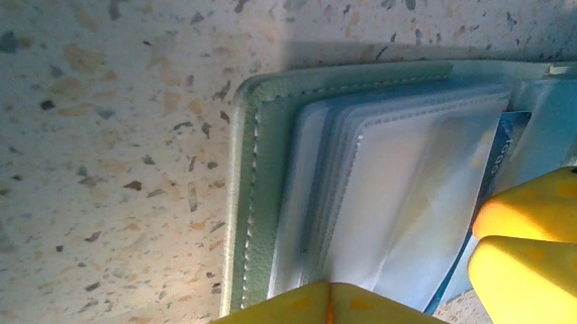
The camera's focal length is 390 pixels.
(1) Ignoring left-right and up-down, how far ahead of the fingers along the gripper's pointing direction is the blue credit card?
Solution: approximately 38 millimeters
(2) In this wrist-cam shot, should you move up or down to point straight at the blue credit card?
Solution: up
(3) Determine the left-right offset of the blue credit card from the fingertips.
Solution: 52 millimeters right
